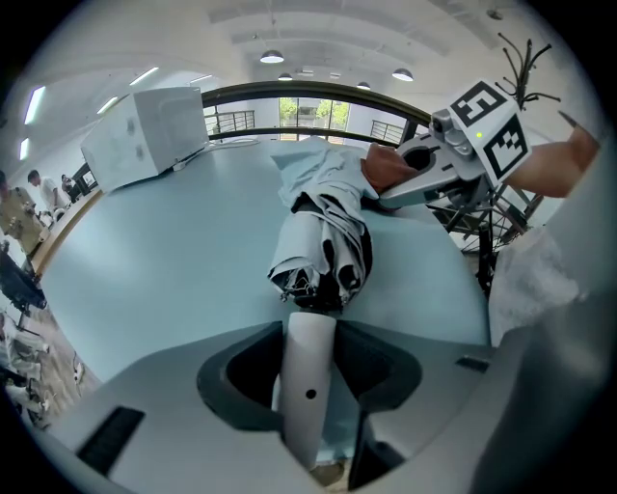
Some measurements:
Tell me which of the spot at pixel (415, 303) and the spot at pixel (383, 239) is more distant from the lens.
spot at pixel (383, 239)

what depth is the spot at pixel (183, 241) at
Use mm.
157

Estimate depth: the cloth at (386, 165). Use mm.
154

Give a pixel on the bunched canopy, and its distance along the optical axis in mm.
(324, 240), 90 mm

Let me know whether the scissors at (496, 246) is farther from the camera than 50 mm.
not visible

